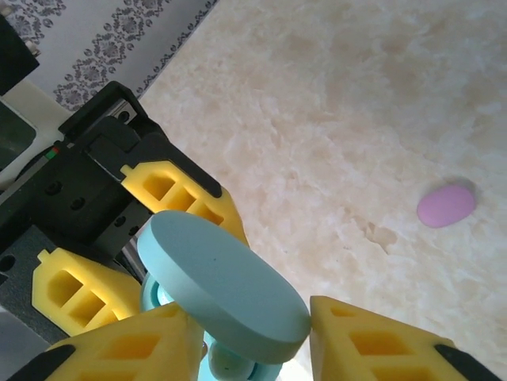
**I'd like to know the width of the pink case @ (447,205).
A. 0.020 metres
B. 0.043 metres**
B

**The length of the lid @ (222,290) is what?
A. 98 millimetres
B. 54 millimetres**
B

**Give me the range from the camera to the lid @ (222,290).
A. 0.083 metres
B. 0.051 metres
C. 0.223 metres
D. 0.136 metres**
A

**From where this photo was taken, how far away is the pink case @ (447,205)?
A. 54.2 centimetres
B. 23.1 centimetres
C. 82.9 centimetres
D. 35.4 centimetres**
D

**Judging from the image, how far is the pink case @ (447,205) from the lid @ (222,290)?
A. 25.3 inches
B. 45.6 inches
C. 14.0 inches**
C

